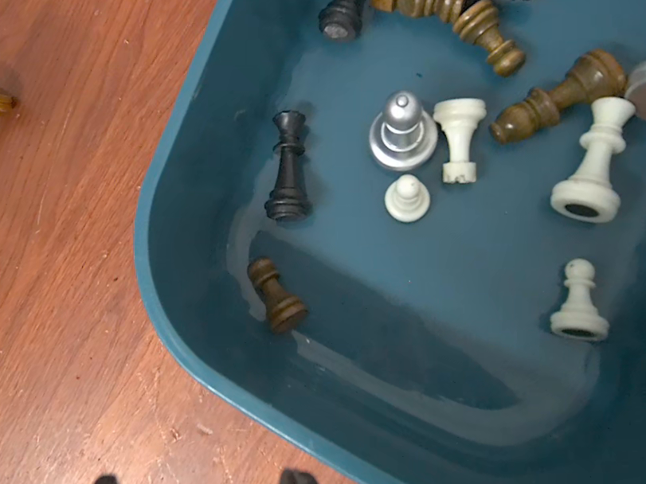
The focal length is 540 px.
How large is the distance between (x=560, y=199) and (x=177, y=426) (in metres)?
0.165

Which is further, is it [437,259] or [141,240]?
[437,259]

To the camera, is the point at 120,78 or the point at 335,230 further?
the point at 120,78

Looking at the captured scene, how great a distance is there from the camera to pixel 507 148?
0.714 feet

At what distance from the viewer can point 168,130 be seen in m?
0.168

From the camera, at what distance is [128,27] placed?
0.827 feet

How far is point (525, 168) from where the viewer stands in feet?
0.708

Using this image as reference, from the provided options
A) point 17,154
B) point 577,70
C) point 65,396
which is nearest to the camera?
point 577,70

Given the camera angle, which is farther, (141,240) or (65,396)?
(65,396)

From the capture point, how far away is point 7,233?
0.244 m

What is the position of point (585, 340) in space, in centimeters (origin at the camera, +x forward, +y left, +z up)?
(20.4, -8.5, -3.0)

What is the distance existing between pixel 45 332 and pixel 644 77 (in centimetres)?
25.3

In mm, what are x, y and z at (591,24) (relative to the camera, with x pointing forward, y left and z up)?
(220, -97, 77)

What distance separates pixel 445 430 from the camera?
205 mm

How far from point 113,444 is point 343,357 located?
106 mm

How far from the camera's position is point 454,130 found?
0.210 m

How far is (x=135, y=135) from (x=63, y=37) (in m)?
0.073

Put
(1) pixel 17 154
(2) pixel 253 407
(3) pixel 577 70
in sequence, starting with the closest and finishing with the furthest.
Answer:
(2) pixel 253 407
(3) pixel 577 70
(1) pixel 17 154

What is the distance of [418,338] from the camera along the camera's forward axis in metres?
0.211

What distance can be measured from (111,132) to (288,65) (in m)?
0.092

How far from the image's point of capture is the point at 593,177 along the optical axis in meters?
0.201

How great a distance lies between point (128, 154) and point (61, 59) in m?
0.068

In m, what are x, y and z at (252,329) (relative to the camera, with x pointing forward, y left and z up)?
(0.208, 0.029, -0.031)
